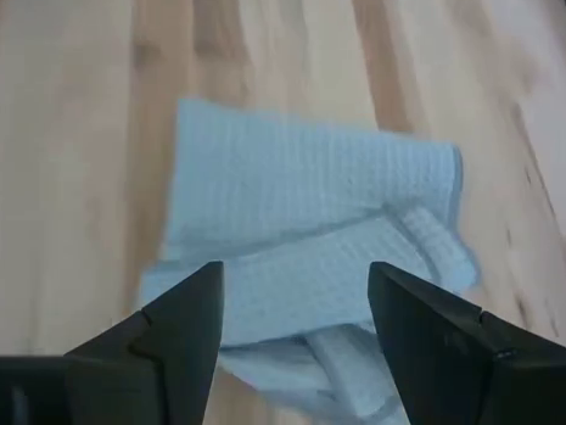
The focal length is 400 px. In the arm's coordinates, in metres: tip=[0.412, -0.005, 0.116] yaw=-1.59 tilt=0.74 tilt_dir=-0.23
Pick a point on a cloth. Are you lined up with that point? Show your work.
Cloth: pixel (307, 261)
Spot straight below the gripper: (240, 314)
Error right in the image ≈ 0.039 m
Error up in the image ≈ 0.032 m
Image right, in the arm's axes = (cos(yaw), sin(yaw)) = (cos(-1.59), sin(-1.59)) = (-0.019, -1.000)
Image up, in the arm's axes = (-sin(yaw), cos(yaw)) = (1.000, -0.019)
Move = error right × image right + error up × image up = 0.039 × (-0.019, -1.000) + 0.032 × (1.000, -0.019) = (0.031, -0.040) m
New position = tip + move = (0.412, -0.005) + (0.031, -0.040) = (0.443, -0.045) m
Distance to move = √(0.031² + (-0.040)²) = 0.051 m
Lined up (within 0.02 m)? 0.051 ≥ 0.02, so no
